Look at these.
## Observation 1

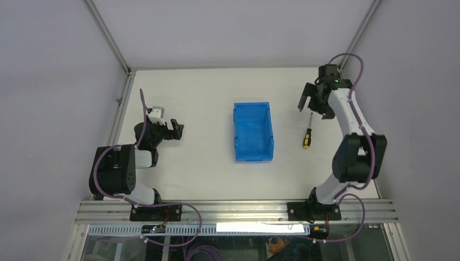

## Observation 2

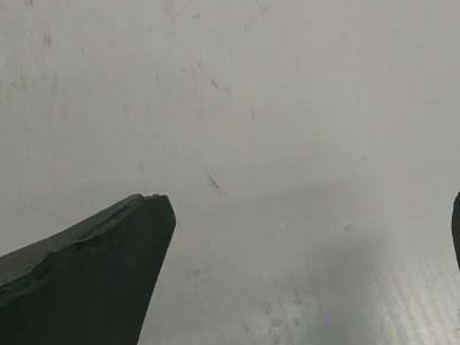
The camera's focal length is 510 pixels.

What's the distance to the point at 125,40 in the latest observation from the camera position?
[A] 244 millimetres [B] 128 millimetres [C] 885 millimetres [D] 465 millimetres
A
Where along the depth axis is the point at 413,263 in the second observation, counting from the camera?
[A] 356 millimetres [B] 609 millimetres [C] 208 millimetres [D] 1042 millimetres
C
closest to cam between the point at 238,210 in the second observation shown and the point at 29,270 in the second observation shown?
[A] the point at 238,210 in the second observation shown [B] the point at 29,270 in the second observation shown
B
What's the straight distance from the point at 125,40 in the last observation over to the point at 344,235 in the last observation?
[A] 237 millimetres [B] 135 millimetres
B
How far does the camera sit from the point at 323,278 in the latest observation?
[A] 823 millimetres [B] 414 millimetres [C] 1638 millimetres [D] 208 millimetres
D
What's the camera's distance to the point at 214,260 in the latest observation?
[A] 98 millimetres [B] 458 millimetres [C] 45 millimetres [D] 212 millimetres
D
